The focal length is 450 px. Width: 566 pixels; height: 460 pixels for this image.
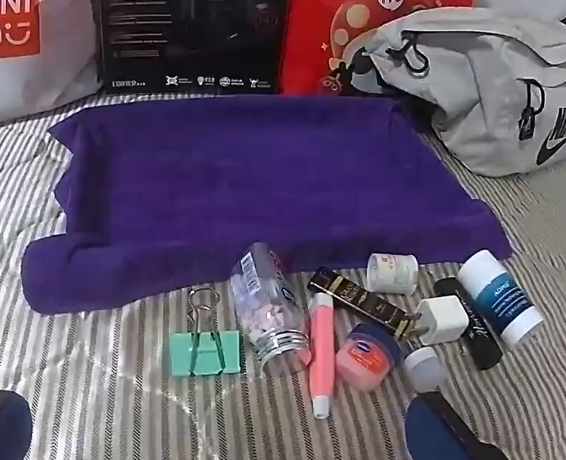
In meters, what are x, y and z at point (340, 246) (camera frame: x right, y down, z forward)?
(0.042, 0.011, 0.321)

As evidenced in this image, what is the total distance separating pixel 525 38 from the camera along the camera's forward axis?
39.4 centimetres

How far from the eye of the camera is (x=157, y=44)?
467 millimetres

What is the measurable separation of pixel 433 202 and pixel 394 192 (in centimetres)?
3.9

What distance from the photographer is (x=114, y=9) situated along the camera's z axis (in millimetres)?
427

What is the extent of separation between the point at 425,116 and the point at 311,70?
148 mm

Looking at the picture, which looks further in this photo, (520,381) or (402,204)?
(402,204)

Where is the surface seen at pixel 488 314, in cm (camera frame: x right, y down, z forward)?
(15.8, 6.0, 31.0)

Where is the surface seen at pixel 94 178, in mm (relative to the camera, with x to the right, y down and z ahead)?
(-155, -45, 348)

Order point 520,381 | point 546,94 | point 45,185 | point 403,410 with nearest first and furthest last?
point 403,410 < point 520,381 < point 45,185 < point 546,94

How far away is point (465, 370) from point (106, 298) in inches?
9.93

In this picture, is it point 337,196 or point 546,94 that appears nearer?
point 337,196

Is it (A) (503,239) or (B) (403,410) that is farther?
(A) (503,239)

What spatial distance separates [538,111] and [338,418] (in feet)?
1.267

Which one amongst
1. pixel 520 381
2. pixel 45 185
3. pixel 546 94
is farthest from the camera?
pixel 546 94

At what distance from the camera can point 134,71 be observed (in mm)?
483

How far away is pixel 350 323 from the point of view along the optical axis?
0.303 metres

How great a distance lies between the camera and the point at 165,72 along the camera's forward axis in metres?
0.493

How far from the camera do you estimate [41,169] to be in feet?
1.259

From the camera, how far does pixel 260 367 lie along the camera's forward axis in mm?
259

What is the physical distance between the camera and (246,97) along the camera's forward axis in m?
0.447

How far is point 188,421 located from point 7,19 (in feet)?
1.301

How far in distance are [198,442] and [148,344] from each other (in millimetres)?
73
